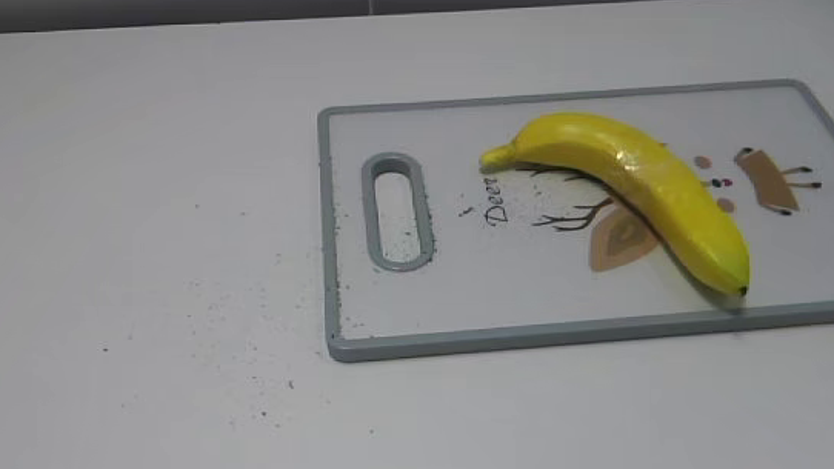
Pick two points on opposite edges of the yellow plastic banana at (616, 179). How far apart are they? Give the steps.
True size: about 16.3 cm
Opposite edges: (521, 130), (747, 246)
Size in the image = sqrt((747 - 521)^2 + (246 - 130)^2) = 254 px
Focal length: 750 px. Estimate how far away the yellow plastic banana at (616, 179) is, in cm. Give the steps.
Depth = focal length * true size / size in the image = 750 * 16.3 / 254 = 48.1 cm
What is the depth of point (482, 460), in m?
0.381
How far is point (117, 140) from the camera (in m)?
0.558
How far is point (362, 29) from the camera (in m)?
0.640
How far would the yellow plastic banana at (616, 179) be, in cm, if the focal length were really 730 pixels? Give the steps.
Depth = focal length * true size / size in the image = 730 * 16.3 / 254 = 46.8 cm
